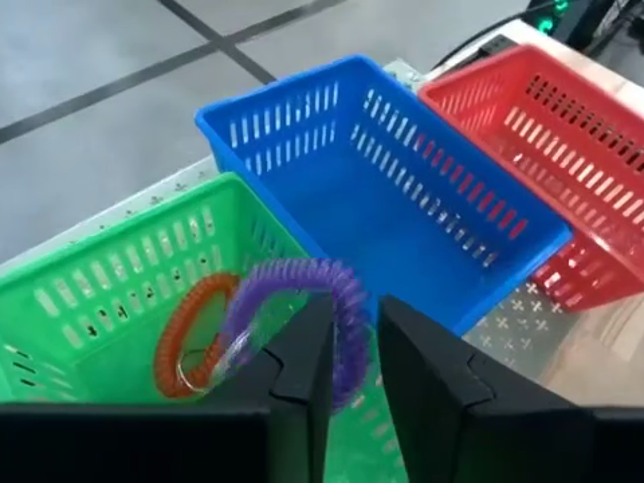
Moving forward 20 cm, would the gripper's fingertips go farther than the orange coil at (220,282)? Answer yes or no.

Yes.

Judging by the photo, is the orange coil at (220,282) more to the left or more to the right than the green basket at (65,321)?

right

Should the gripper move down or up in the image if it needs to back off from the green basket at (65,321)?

up

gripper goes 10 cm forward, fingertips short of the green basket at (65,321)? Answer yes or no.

No.

